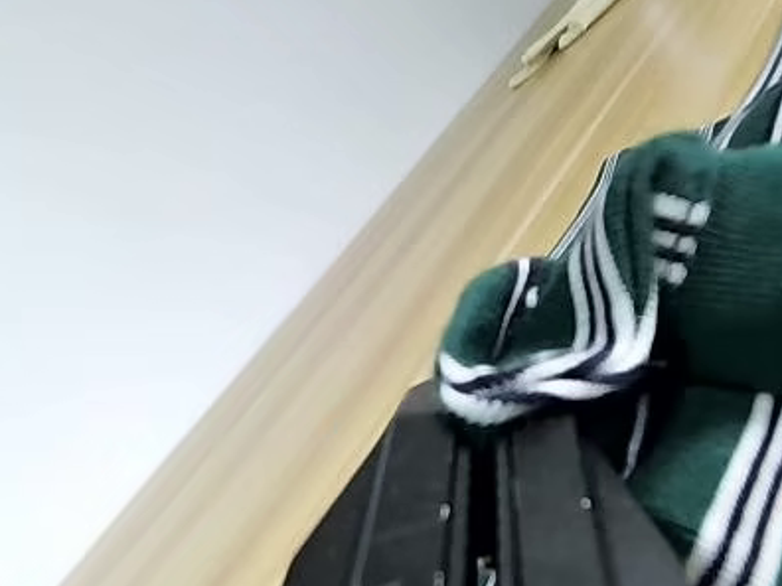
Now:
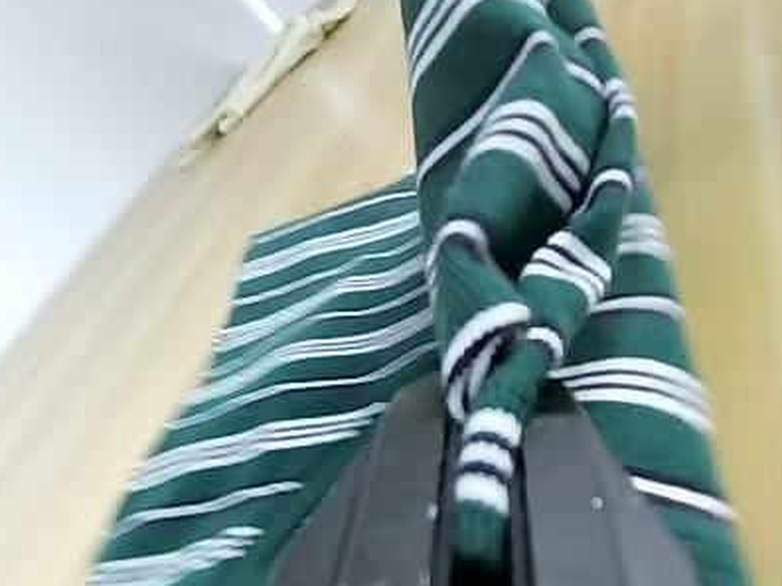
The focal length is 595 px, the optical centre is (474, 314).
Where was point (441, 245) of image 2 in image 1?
moved
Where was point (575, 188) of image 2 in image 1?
moved
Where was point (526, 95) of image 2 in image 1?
moved
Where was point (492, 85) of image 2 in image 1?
moved
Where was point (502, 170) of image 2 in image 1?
moved
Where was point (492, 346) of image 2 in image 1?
moved
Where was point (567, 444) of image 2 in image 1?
on the gripper
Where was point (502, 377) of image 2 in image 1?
moved
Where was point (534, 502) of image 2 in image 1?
on the gripper
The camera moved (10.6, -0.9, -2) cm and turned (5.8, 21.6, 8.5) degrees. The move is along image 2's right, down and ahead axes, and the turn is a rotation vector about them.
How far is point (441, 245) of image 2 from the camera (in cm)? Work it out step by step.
Same point in image 1: it moved, so can't triangulate
Depth by eye ≈ 9.5 cm
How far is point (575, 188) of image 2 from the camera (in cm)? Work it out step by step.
Same point in image 1: it moved, so can't triangulate
Depth by eye ≈ 10.7 cm
